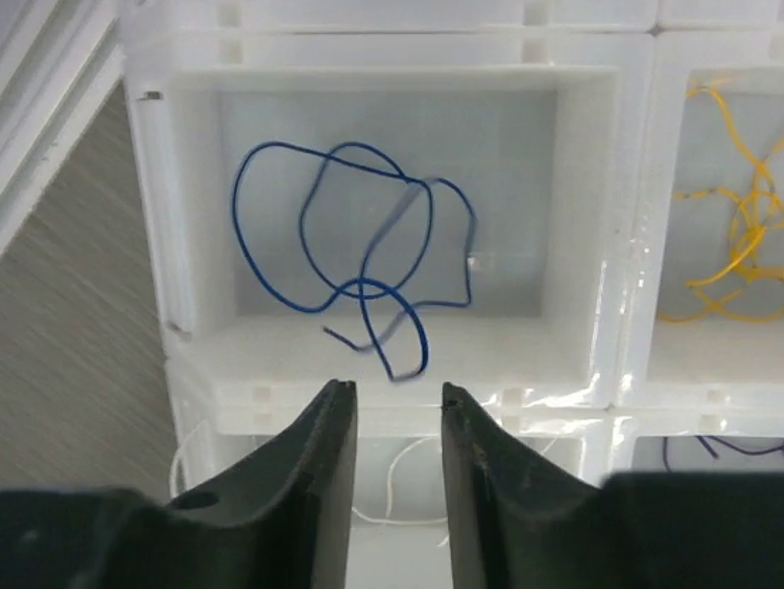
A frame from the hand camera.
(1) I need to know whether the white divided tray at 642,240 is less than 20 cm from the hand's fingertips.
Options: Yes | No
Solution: Yes
